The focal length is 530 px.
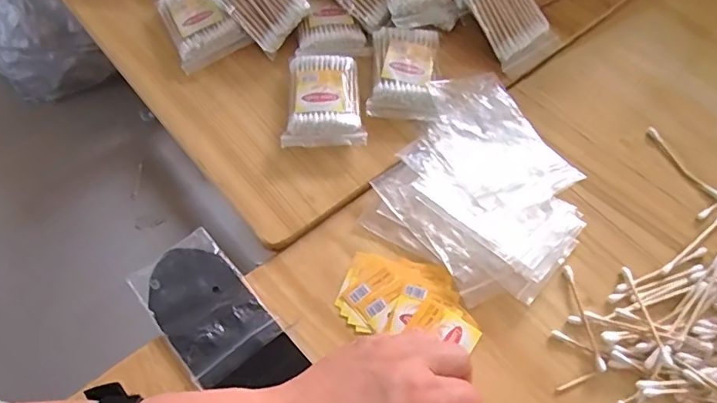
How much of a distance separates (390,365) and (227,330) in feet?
0.401

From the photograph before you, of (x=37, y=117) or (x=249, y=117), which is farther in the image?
(x=37, y=117)

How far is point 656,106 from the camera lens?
44.0cm

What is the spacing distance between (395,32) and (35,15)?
92.9 cm

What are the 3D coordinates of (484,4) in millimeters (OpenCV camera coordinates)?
(105, -165, 449)

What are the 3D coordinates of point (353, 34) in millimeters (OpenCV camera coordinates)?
(-4, -147, 468)

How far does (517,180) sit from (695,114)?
6.71 inches

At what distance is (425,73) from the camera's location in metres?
0.434

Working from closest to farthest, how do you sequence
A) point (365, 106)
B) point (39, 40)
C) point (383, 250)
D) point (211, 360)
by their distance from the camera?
point (211, 360) → point (383, 250) → point (365, 106) → point (39, 40)

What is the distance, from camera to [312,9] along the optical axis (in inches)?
18.35

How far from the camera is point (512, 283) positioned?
36.1 centimetres

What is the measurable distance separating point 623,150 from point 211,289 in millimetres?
328

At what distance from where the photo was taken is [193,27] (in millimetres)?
465

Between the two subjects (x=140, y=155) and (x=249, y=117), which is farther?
(x=140, y=155)

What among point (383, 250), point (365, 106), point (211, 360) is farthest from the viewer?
point (365, 106)

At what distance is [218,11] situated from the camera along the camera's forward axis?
0.466 m

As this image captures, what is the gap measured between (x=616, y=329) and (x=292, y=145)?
258 millimetres

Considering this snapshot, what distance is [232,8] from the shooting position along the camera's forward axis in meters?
0.464

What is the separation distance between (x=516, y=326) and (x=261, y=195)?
202 mm

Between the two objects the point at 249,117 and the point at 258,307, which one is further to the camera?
the point at 249,117

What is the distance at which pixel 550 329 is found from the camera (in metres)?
0.350

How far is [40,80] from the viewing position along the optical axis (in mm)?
1080

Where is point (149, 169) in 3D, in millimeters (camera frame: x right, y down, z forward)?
(-432, -66, 1078)
